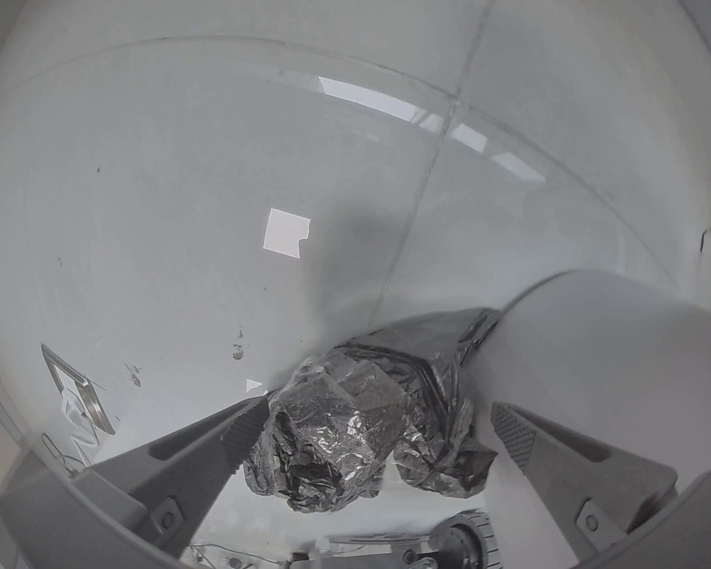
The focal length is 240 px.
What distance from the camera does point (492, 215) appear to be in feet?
0.395

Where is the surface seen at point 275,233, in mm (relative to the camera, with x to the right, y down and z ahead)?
(-42, -27, 122)

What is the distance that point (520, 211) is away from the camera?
0.118 metres

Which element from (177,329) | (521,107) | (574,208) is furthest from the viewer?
(177,329)

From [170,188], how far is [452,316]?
186mm

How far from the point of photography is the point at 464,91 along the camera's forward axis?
9.3 cm

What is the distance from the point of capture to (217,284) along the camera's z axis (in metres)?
0.131

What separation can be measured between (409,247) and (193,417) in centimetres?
23.0

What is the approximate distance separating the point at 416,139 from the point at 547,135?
8.2 cm

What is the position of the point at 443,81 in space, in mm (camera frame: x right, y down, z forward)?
(42, -102, 92)

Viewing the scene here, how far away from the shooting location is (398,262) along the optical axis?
0.429ft

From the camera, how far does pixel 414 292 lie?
13.8 cm

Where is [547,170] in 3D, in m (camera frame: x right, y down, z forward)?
(0.112, -0.068, 0.106)

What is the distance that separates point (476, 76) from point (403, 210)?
0.278 ft

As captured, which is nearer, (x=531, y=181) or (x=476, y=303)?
(x=531, y=181)

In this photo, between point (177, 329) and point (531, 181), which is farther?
point (177, 329)

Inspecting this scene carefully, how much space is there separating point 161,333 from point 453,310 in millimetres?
203

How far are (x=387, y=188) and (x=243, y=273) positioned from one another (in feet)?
0.297

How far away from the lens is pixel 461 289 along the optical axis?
13.8 centimetres

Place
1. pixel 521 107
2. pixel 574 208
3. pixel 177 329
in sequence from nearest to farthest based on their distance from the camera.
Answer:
pixel 521 107, pixel 574 208, pixel 177 329

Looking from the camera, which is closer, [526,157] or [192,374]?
[526,157]

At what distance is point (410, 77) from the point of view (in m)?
0.092

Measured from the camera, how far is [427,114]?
0.100 m
